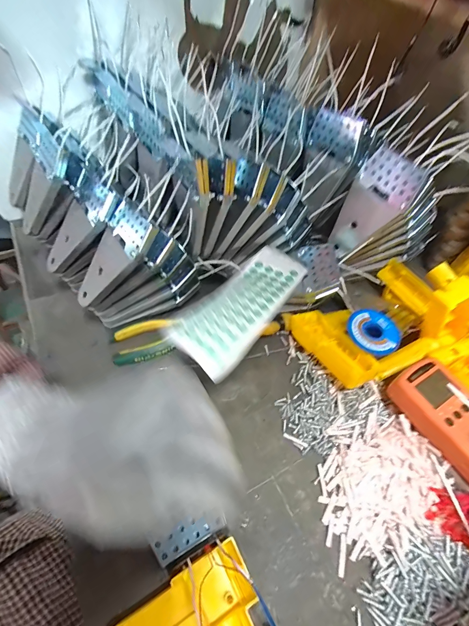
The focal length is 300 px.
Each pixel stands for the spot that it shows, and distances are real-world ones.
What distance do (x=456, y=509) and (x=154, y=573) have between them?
294 millimetres

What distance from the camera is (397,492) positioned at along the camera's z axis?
0.305 m

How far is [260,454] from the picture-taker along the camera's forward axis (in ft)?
1.100

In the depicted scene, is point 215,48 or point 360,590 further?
point 215,48

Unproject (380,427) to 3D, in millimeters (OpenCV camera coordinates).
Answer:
(164, 129, 337)

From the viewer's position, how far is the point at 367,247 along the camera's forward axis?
42.6 cm

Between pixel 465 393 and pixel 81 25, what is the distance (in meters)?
0.646

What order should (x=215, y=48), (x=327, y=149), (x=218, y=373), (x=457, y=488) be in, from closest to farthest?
(x=218, y=373), (x=457, y=488), (x=327, y=149), (x=215, y=48)

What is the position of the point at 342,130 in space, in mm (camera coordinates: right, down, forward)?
(127, -216, 355)

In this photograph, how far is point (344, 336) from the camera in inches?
15.44

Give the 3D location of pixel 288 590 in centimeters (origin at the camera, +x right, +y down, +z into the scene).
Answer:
(4.9, 25.1, 27.2)

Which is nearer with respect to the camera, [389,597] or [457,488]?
[389,597]

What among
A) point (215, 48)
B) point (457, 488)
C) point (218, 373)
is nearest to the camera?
point (218, 373)

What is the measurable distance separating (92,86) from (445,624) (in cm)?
74.7

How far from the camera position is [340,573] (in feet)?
0.916

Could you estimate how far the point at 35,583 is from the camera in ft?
1.119

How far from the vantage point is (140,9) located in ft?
1.428

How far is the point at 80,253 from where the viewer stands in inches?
14.70

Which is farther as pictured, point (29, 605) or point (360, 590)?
point (29, 605)

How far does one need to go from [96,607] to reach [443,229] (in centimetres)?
60.7

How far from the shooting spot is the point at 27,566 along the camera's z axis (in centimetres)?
35.2

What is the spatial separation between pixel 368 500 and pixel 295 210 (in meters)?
0.335

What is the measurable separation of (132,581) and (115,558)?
0.025 m
